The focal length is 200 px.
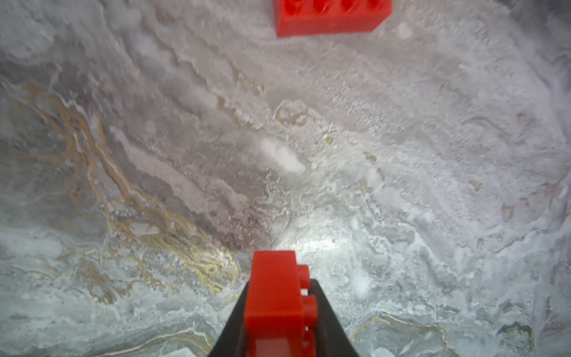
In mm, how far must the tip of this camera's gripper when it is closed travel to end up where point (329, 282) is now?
71

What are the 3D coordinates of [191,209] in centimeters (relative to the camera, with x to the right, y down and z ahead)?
(-5.8, 2.0, 12.7)

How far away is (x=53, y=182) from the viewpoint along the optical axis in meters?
0.112

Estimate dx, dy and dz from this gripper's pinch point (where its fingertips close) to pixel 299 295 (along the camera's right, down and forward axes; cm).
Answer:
(0.6, -1.2, -2.5)

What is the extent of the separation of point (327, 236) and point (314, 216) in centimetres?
1.8

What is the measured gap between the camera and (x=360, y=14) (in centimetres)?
11.0

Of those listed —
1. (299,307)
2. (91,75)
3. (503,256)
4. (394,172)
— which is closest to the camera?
(299,307)

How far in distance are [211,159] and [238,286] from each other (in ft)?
0.273

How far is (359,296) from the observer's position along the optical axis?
0.156 metres

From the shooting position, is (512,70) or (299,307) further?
(512,70)

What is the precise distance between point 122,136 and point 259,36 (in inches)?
3.82

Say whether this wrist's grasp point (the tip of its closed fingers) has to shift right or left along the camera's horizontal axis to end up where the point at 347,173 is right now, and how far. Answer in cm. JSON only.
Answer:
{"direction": "right", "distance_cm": 4.6}

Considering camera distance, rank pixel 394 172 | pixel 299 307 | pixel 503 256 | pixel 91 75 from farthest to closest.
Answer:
pixel 503 256, pixel 394 172, pixel 91 75, pixel 299 307

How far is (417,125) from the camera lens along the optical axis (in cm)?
14.5

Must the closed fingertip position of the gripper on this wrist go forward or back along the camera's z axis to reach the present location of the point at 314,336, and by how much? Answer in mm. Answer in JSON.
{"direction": "back", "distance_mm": 23}

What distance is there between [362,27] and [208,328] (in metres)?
0.211

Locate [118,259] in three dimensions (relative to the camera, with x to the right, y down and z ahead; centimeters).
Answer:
(-10.2, 4.9, 12.3)

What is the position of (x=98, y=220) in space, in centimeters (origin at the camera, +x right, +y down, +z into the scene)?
(-11.0, 2.5, 11.9)

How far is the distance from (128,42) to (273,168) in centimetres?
10.4

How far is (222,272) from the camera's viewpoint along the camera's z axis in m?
0.135

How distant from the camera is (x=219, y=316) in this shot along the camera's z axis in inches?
5.48

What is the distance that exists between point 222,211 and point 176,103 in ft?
0.218

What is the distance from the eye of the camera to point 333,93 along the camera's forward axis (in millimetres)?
132

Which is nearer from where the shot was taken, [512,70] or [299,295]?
[299,295]

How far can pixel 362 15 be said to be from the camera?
11.0 centimetres

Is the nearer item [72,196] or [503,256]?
[72,196]

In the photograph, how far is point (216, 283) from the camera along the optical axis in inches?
5.34
